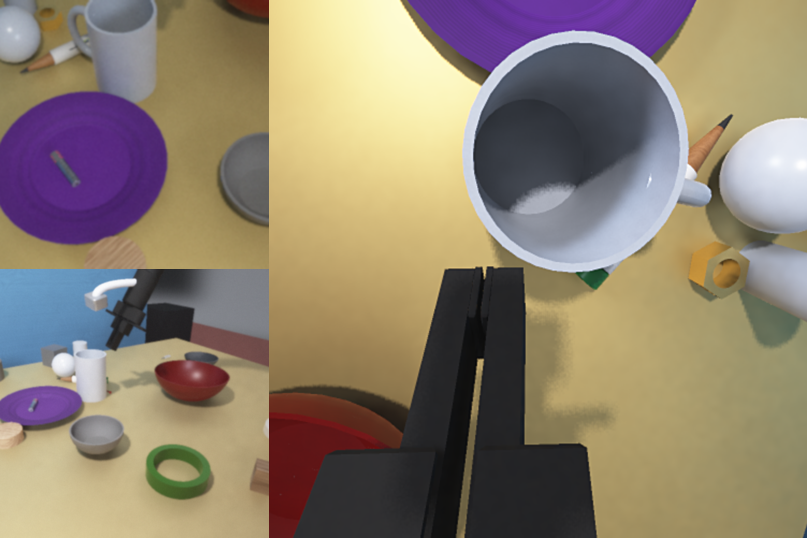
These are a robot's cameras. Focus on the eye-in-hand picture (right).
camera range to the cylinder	8 inches
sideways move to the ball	6 inches right
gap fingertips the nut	8 inches
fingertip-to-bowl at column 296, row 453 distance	9 inches
